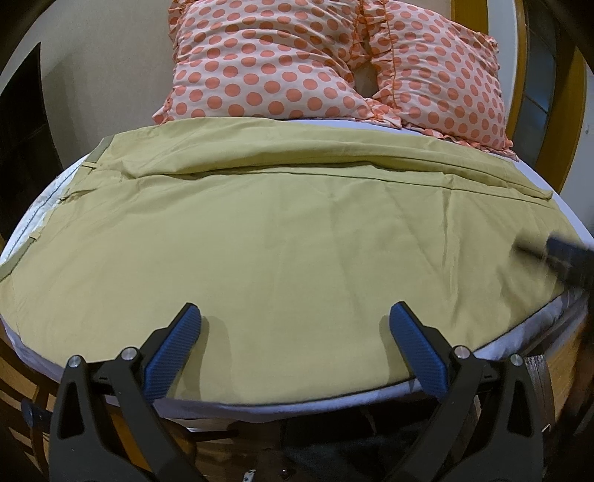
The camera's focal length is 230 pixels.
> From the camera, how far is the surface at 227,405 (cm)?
roughly 8.1 cm
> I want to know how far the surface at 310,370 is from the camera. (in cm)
roughly 9.4 cm
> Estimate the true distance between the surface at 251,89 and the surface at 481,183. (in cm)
roughly 40.5 cm
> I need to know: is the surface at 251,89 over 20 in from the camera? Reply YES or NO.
NO
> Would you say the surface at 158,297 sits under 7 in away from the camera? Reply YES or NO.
YES
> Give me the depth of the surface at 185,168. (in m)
roughly 0.214 m
